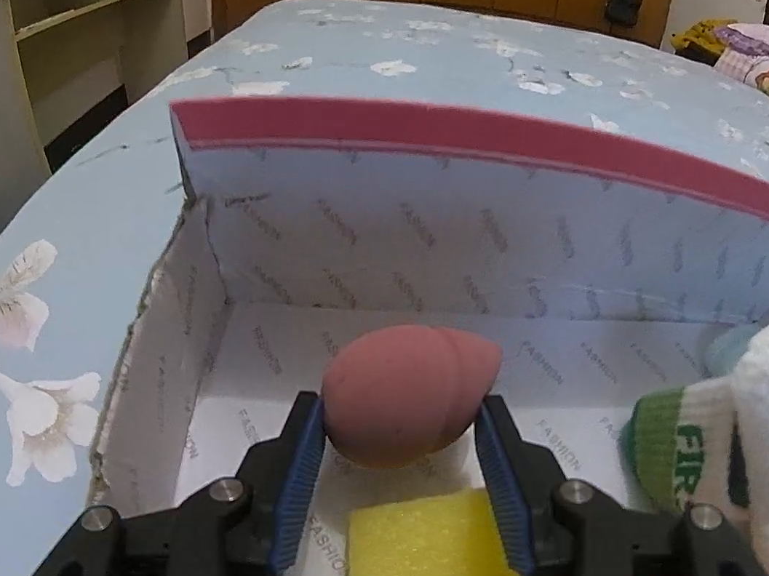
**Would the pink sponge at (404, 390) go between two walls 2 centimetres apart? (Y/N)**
N

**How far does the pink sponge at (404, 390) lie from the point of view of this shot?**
107 millimetres

